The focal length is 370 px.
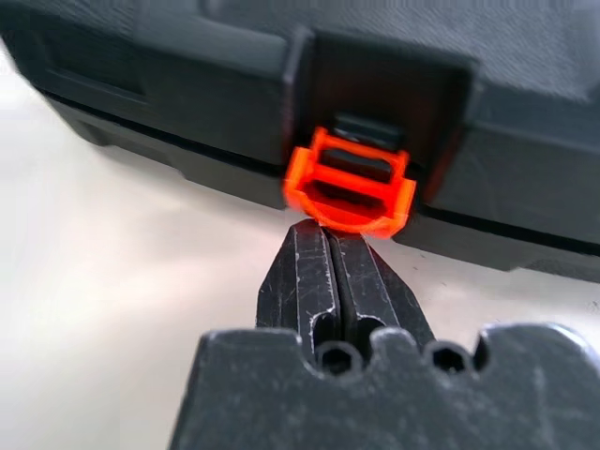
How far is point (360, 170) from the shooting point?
88mm

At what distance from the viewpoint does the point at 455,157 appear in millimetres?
80

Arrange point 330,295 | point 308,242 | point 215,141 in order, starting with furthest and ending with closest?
point 215,141
point 308,242
point 330,295

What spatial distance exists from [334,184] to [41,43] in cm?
8.8

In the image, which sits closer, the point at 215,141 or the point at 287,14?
the point at 287,14

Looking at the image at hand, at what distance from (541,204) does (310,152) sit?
0.054 metres

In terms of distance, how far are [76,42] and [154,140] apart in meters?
0.032

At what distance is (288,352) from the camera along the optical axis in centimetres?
4.0

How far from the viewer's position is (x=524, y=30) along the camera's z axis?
80 mm

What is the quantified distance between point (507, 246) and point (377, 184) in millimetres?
43

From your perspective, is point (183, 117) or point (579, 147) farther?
point (183, 117)

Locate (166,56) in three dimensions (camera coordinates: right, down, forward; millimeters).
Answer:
(-30, -38, 85)

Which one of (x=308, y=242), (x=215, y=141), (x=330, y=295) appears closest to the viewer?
(x=330, y=295)

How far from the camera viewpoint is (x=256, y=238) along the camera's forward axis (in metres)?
0.128

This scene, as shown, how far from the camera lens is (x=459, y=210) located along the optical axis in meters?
0.093

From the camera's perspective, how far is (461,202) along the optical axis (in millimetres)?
90

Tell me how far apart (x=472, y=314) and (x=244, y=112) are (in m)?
0.093

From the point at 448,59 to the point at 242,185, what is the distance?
0.233 feet

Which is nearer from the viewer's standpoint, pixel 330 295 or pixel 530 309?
pixel 330 295

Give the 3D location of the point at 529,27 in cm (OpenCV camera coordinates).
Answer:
(5.0, -4.2, 8.1)

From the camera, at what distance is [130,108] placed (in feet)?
0.349

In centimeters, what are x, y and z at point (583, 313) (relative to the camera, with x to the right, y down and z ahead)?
(9.2, 3.0, 12.0)

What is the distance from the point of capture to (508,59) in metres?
0.076
